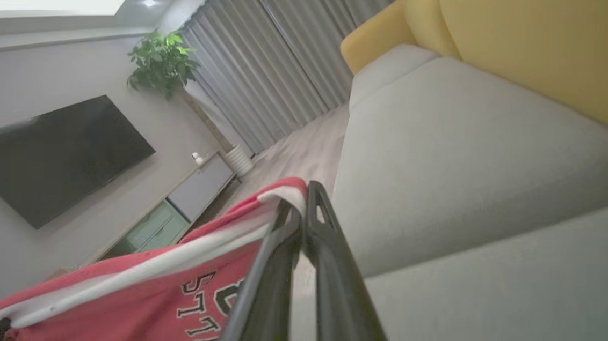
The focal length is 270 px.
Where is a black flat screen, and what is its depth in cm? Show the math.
Position in the image: (54, 158)
Edge pixels: (33, 117), (85, 197)
Span in the image = √((85 − 33)² + (197 − 117)²) = 95 px
True span ≈ 70.6 cm
Distance from the camera = focal length × true span / span in the image = 270 × 70.6 / 95 = 200.7 cm
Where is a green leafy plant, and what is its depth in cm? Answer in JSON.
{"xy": [162, 64], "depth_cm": 288.0}
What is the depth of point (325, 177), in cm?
178.1
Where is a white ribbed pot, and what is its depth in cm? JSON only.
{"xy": [239, 160], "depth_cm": 339.9}
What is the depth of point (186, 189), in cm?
248.9
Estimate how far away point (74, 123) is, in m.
2.123
